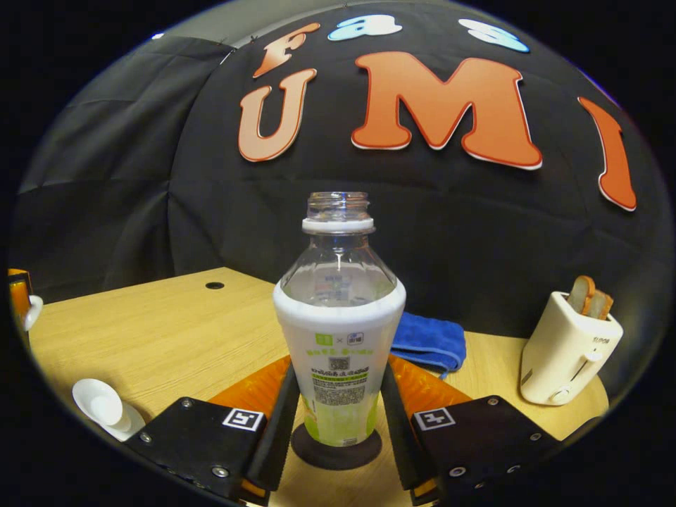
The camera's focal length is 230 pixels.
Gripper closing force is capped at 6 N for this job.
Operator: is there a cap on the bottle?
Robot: No, its neck is open
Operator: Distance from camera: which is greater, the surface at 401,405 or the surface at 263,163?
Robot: the surface at 263,163
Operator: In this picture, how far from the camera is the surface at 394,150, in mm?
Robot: 335 millimeters
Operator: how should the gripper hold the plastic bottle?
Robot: Gently, upright, without crushing it
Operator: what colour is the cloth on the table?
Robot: Blue
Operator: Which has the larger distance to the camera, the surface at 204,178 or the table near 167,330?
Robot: the surface at 204,178
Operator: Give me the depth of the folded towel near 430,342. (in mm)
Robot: 298 millimeters
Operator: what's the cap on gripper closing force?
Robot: The gripper closing force is capped at 6 N.
